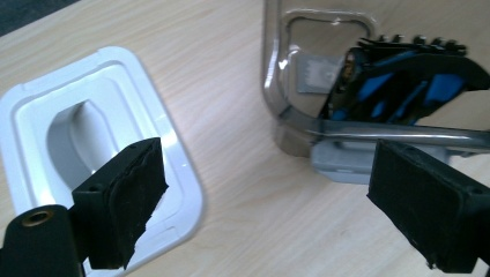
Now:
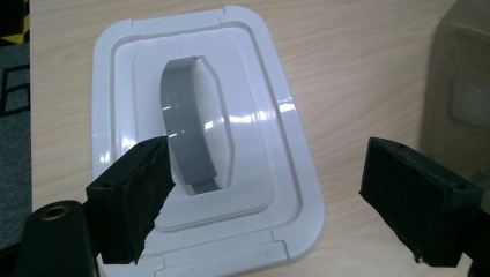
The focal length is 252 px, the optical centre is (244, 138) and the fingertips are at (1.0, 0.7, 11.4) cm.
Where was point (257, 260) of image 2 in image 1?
[158, 246]
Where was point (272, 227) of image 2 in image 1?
[165, 219]
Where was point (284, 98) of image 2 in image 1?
[159, 117]
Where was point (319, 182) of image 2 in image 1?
[196, 175]
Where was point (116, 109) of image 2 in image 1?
[27, 165]
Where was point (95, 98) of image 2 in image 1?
[6, 160]
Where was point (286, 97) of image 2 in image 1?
[160, 115]
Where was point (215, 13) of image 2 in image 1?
[92, 58]
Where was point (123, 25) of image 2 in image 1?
[15, 91]
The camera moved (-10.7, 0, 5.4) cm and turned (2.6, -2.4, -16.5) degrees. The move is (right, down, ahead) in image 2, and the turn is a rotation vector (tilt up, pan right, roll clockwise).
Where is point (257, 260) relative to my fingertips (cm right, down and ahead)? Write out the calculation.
Same point in image 1: (158, 246)
Lens distortion: small
Without the rotation = (158, 246) rotated by (-2.6, 2.4, 16.5) degrees = (139, 230)
Disparity in x = 139 - 257 = -118 px
Pixels from centre = 139 - 244 = -105 px
Depth = (focal length * move right - pixels from centre * move ahead) / disparity = (252 * (-10.7) - (-105) * 5.4) / (-118) = (-2696.4 - (-567)) / (-118) = -2129.4 / (-118) = 18.0 cm
Right of the camera = (x - centre x) * depth / focal length = (257 - 244) * 18.0 / 252 = 0.9 cm
Down from the camera = (y - centre y) * depth / focal length = (260 - 138) * 18.0 / 252 = 8.7 cm
From the fingertips = (right, down, depth) - fingertips = (0.9, 8.7, 18.0) - (1.0, 0.7, 11.4) = (-0.1, 8.0, 6.6) cm
Between the fingers? no
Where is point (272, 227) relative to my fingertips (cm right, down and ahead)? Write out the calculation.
Same point in image 1: (165, 219)
Lens distortion: small
Without the rotation = (165, 219) rotated by (-2.6, 2.4, 16.5) degrees = (154, 206)
Disparity in x = 154 - 272 = -118 px
Pixels from centre = 154 - 244 = -90 px
Depth = (focal length * move right - pixels from centre * move ahead) / disparity = (252 * (-10.7) - (-90) * 5.4) / (-118) = (-2696.4 - (-486)) / (-118) = -2210.4 / (-118) = 18.7 cm
Right of the camera = (x - centre x) * depth / focal length = (272 - 244) * 18.7 / 252 = 2.1 cm
Down from the camera = (y - centre y) * depth / focal length = (227 - 138) * 18.7 / 252 = 6.6 cm
From the fingertips = (right, down, depth) - fingertips = (2.1, 6.6, 18.7) - (1.0, 0.7, 11.4) = (1.1, 5.9, 7.3) cm
Between the fingers? no
